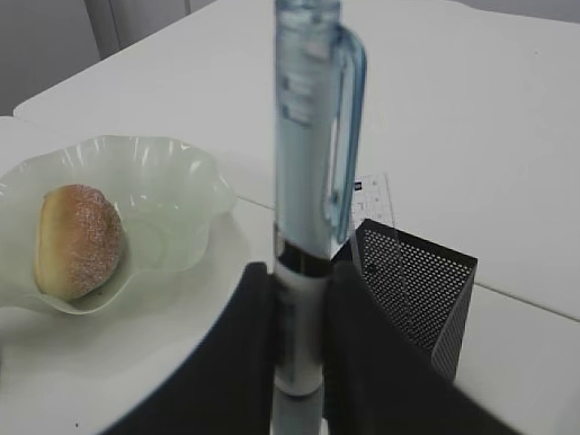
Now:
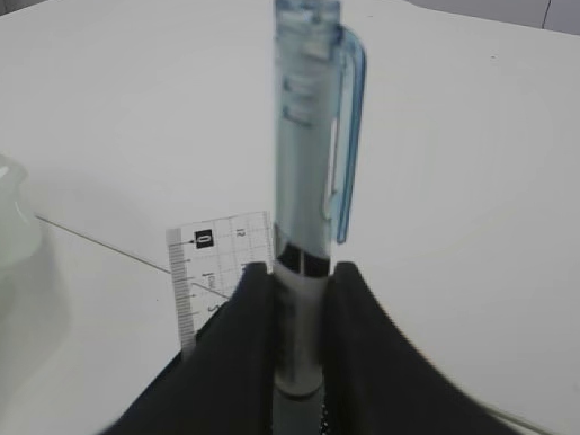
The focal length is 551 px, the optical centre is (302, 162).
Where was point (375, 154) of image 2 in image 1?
[440, 139]
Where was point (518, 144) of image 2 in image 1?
[552, 128]
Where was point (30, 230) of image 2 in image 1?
[226, 194]
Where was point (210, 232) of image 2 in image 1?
[358, 183]
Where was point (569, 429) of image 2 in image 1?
[567, 308]
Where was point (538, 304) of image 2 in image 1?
[555, 238]
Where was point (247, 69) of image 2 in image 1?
hidden
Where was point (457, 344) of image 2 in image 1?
[497, 261]
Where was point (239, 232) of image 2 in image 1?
[372, 183]
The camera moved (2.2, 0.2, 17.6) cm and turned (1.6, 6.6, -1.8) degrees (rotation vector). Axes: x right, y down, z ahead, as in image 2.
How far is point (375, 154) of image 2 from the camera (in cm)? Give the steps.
In image 1: (440, 139)
Lens distortion: small
Without the rotation = (440, 139) rotated by (-1.6, -6.6, 1.8) degrees = (374, 158)
Disparity in y = 158 − 154 = 4 px, too small to triangulate
Depth by eye ≈ 45.5 cm
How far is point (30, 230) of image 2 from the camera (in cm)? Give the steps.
In image 1: (226, 194)
Lens distortion: small
Without the rotation = (226, 194) rotated by (-1.6, -6.6, 1.8) degrees = (159, 207)
Disparity in x = 159 − 30 = 129 px
Pixels from centre = 159 − 302 = -143 px
Depth = (focal length × move right − pixels from centre × move ahead) ÷ disparity = (551 × 2.2 − (-143) × 17.6) ÷ 129 = (1212.2 − (-2516.8)) ÷ 129 = 3729 ÷ 129 = 28.9 cm
